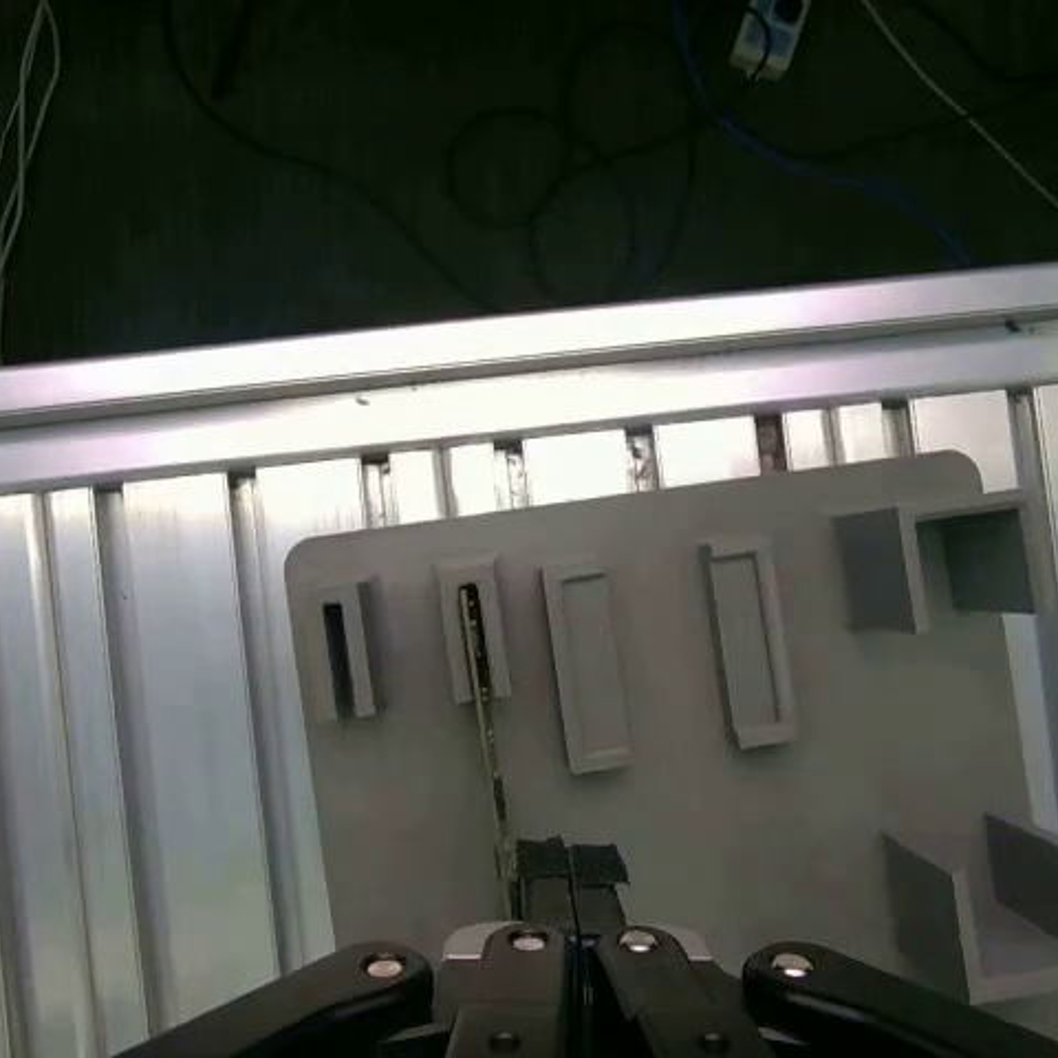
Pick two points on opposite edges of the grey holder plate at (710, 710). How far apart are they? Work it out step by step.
True size ≈ 20.6 cm
Opposite edges: (320, 813), (1015, 718)
Size in the image = √((1015 - 320)² + (813 - 718)²) = 701 px
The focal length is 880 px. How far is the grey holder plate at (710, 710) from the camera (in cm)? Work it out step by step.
Distance from the camera = focal length · true size / size in the image = 880 · 20.6 / 701 = 25.9 cm
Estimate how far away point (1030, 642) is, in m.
0.266
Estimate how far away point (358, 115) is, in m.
1.104
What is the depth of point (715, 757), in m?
0.253
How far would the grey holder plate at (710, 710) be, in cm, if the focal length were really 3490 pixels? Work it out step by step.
Distance from the camera = focal length · true size / size in the image = 3490 · 20.6 / 701 = 102.6 cm
